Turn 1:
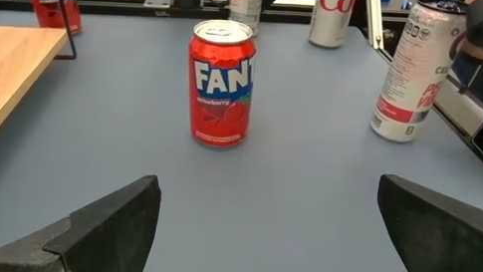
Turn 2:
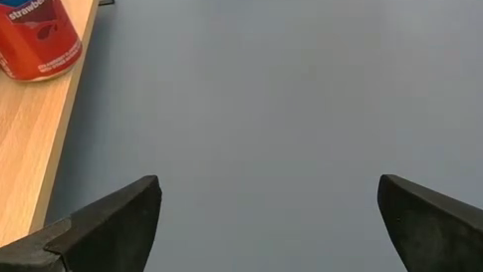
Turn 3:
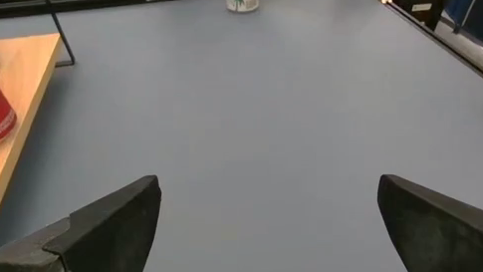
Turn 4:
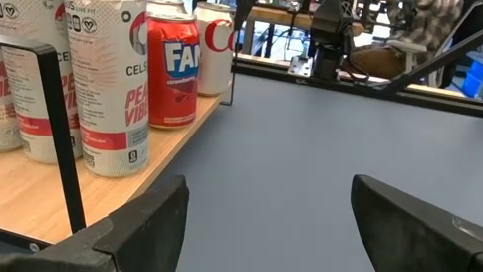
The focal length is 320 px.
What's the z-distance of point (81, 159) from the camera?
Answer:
About 31.5 centimeters.
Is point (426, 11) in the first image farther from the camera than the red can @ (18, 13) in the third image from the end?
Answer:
Yes.
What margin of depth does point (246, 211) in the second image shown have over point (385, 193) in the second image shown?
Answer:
About 14.1 centimeters.
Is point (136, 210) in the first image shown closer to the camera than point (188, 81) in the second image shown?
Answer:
Yes.
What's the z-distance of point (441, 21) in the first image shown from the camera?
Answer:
About 32.4 centimeters.
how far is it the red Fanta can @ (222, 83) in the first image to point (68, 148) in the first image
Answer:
About 19.0 centimeters.
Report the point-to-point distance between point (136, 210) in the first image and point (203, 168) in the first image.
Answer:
About 26.7 centimeters.
